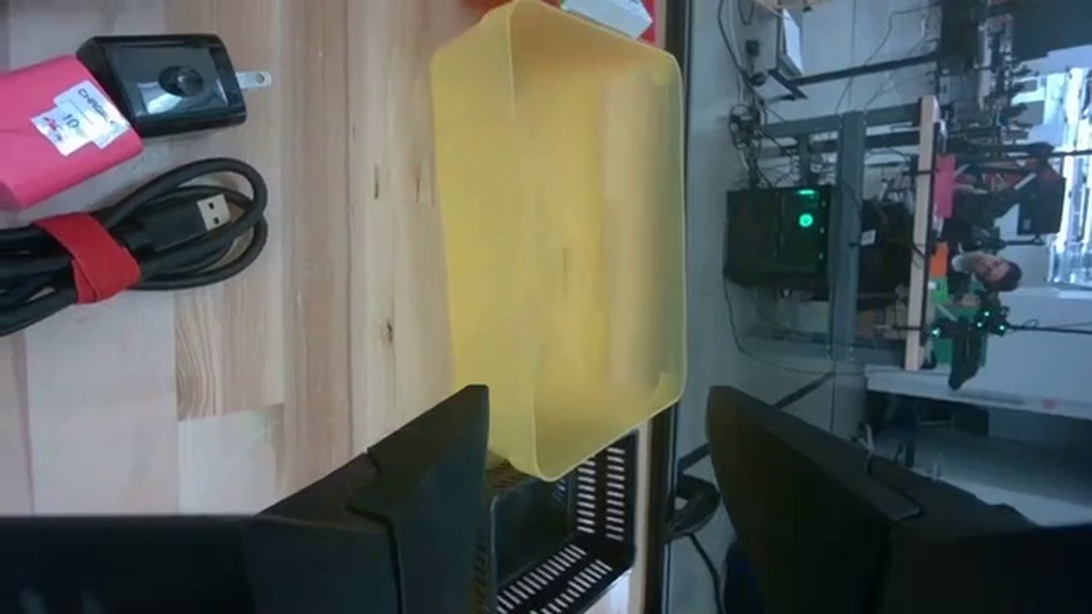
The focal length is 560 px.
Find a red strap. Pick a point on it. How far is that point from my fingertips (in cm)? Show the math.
Where the fingertips would meet: pixel (602, 404), depth ≈ 10.9 cm
Red strap: pixel (104, 265), depth ≈ 17.9 cm
Ahead = object depth − fingertip depth = 17.9 − 10.9 = 7.0 cm
Right of the fingertips ≈ -15.6 cm
Down from the fingertips ≈ -3.3 cm
Distance = √(ahead² + right² + down²) = √(7.0² + (-15.6)² + (-3.3)²) = 17.4 cm
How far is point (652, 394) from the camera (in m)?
0.433
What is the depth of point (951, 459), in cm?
371.6
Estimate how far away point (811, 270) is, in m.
2.614
